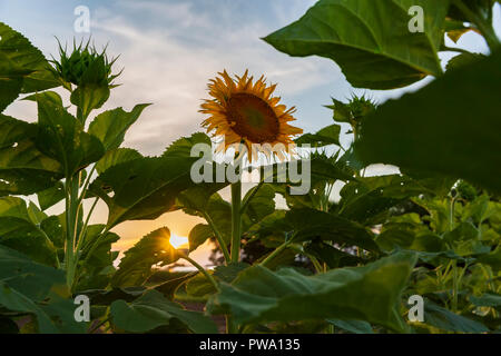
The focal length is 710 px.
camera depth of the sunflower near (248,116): 50.7 in
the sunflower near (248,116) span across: 7.3 in
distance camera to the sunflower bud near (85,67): 44.9 in
